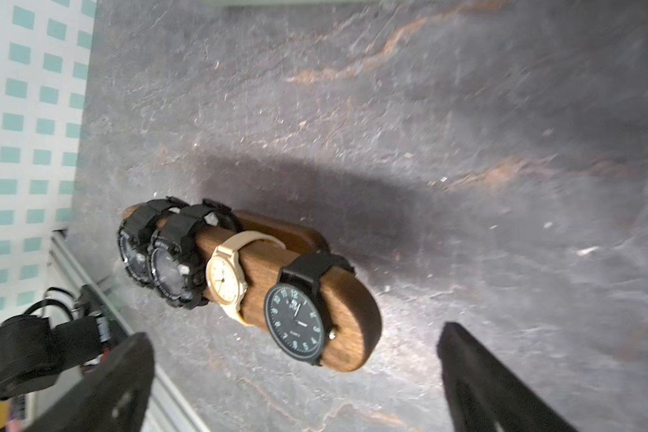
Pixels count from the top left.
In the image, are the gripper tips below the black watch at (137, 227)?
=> yes
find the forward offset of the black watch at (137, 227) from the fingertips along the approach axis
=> 14.1 cm
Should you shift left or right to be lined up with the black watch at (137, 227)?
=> left
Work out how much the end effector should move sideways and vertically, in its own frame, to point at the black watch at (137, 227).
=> 12.6 cm to the left, then 5.1 cm down
